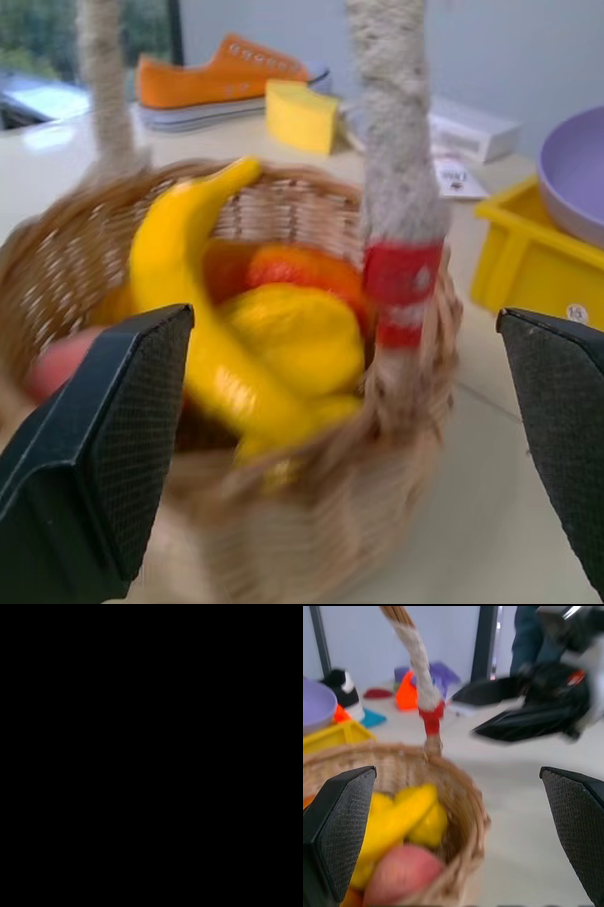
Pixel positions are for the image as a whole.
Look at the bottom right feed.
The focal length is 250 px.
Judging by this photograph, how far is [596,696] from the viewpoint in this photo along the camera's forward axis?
195 millimetres

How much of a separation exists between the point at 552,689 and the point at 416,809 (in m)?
0.16

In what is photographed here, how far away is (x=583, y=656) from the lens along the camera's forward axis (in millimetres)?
200

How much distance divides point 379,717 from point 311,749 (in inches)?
9.83

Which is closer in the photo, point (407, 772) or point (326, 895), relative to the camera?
point (326, 895)

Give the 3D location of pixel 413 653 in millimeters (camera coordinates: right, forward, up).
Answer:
(-30, 183, 77)

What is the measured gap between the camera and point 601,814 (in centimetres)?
6.9

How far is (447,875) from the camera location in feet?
0.50

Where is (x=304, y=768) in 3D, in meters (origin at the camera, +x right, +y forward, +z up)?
(-0.151, 0.241, -0.012)

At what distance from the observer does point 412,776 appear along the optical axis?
27.1 centimetres

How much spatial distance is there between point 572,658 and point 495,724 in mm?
89

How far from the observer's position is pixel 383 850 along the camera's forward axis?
0.20 metres

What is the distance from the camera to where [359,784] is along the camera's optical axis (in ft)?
0.27

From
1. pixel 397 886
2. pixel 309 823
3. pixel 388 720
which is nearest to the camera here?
pixel 309 823

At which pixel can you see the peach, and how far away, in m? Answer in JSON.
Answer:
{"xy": [402, 872], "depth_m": 0.173}

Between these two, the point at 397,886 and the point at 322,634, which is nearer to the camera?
the point at 397,886

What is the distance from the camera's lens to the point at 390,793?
288 millimetres
